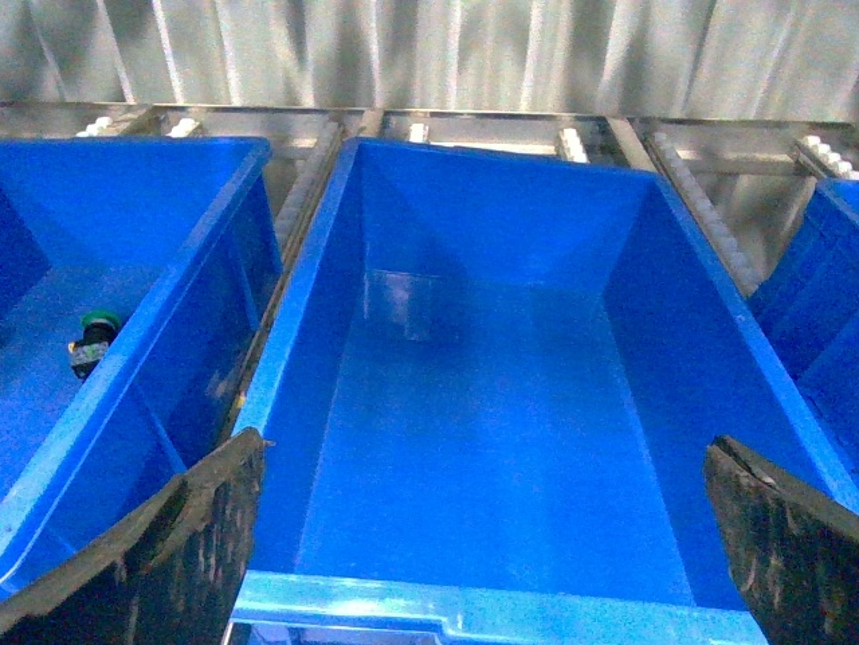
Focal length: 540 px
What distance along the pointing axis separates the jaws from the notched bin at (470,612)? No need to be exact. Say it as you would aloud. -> Five centimetres
